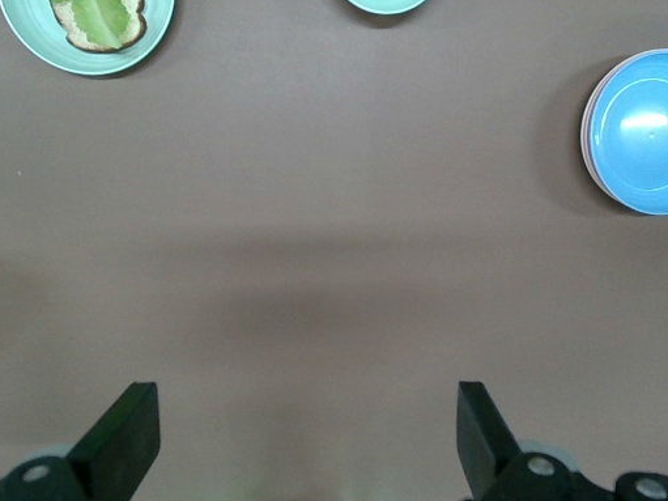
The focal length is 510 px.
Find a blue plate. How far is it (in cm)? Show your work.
Position in the image: (664, 117)
Edges: (662, 50), (662, 213)
Apparent size = 213 - 50 = 163 px
Physical size ~ 19.8 cm
Distance from the camera = focal length * physical size / apparent size = 510 * 19.8 / 163 = 62.0 cm
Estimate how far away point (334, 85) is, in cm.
61.8
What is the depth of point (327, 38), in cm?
60.8
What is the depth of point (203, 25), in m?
0.601
